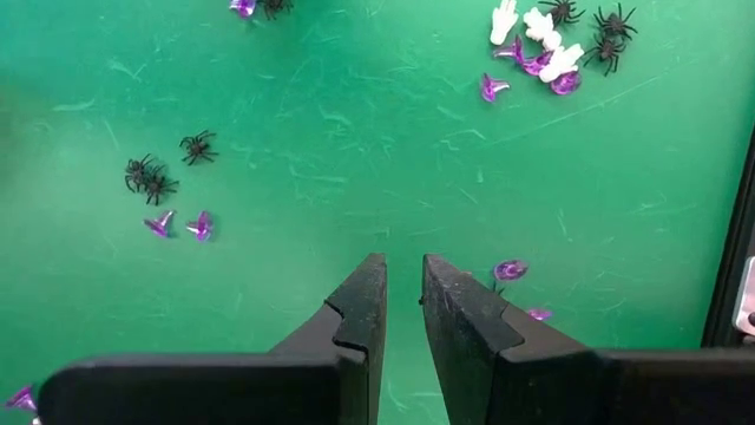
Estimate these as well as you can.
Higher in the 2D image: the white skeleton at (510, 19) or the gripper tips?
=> The white skeleton at (510, 19)
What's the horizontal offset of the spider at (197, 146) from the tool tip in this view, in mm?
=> Left 158mm
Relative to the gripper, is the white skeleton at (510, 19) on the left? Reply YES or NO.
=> NO
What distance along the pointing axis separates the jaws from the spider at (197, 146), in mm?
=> 222mm
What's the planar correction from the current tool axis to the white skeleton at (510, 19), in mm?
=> Right 97mm; up 91mm
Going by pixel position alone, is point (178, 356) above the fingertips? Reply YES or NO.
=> NO
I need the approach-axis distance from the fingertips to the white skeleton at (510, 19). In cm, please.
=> 24.0cm
